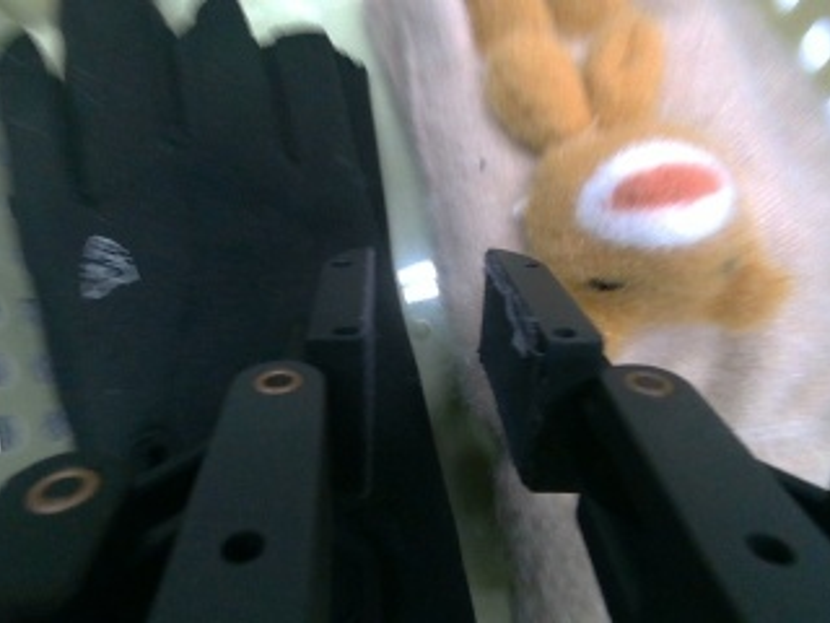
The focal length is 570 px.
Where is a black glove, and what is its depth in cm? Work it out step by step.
Position in the image: (193, 185)
Opposite edges: (21, 243), (369, 205)
Span in pixels = sqrt((369 - 21)**2 + (243 - 205)**2) = 350 px
Actual span ~ 8.8 cm
Depth = focal length * actual span / span in pixels = 570 * 8.8 / 350 = 14.3 cm
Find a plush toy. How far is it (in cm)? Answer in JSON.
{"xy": [618, 115], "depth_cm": 12.7}
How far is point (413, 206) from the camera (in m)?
0.156
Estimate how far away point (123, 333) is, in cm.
12.6
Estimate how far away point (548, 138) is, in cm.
12.9
